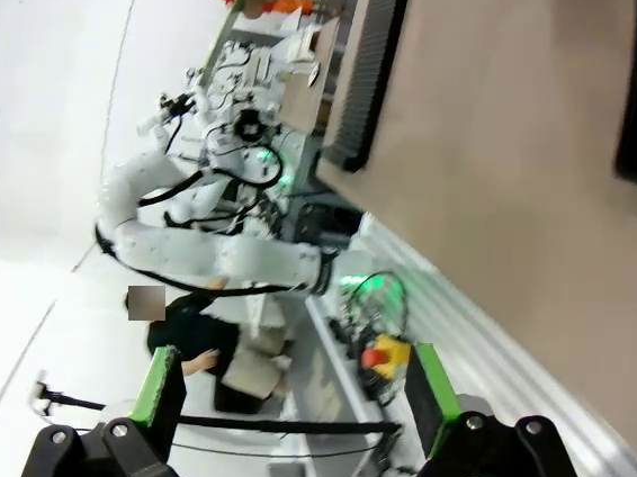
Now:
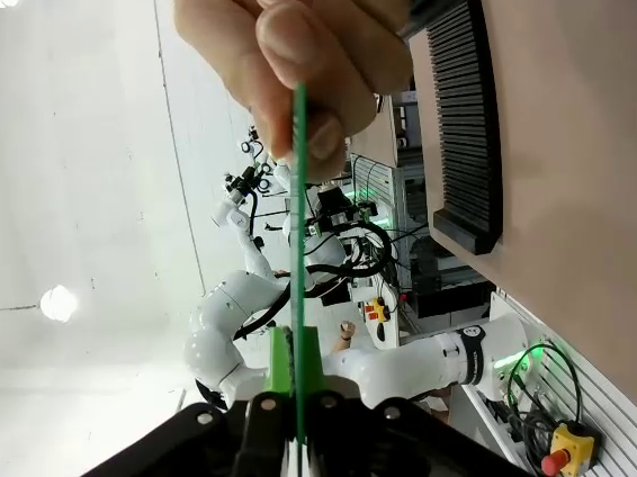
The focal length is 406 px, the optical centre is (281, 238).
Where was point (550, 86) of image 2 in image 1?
[424, 60]
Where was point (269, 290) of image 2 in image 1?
[176, 174]
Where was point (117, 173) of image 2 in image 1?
[56, 77]
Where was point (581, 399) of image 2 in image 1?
[407, 321]
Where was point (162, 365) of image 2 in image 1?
[41, 272]
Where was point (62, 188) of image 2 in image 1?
[1, 75]
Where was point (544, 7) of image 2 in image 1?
[438, 11]
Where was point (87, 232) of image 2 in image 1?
[9, 124]
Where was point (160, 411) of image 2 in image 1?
[29, 314]
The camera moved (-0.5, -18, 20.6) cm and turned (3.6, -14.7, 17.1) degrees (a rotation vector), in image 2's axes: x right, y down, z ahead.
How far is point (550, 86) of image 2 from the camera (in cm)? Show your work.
Same point in image 1: (424, 60)
Lens distortion: too large to triangulate
Depth by eye ~ 37.1 cm
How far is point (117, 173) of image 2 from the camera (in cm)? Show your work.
Same point in image 1: (56, 77)
Lens distortion: too large to triangulate
Depth by eye ~ 496.8 cm
